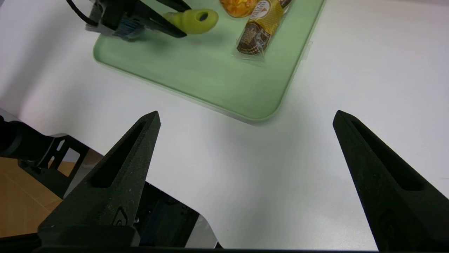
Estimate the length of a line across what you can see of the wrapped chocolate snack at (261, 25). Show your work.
Actual span ≈ 4.4 cm
Endpoints: (248, 19), (275, 32)
Apparent span = √((275 − 248)² + (32 − 19)²) = 30 px
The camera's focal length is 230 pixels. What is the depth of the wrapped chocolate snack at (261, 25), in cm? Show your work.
Depth = focal length × actual span / apparent span = 230 × 4.4 / 30 = 33.7 cm
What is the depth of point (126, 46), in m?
0.424
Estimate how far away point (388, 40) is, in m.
0.291
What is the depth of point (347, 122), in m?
0.103
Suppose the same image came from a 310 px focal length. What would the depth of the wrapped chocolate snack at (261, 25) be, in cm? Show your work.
Depth = focal length × actual span / apparent span = 310 × 4.4 / 30 = 45.5 cm
